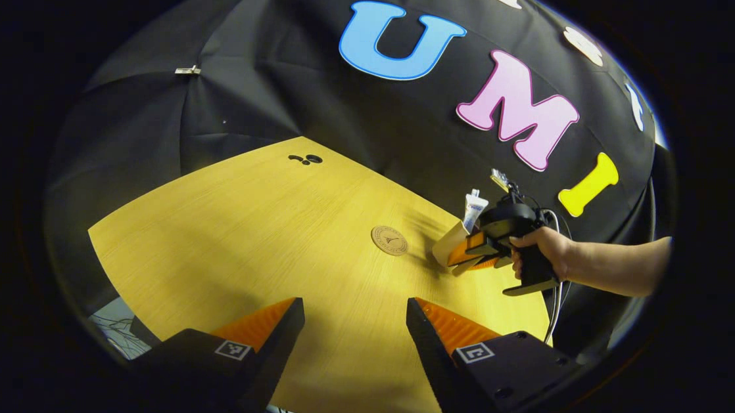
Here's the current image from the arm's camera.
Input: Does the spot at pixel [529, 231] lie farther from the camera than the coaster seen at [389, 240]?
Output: no
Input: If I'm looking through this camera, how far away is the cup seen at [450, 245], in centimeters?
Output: roughly 40.4 centimeters
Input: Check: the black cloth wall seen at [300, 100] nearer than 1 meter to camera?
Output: yes
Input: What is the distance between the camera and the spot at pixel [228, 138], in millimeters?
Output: roughly 585 millimeters
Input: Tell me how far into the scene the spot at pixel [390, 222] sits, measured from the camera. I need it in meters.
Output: roughly 0.516 meters
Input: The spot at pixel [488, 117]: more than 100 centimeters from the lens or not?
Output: no
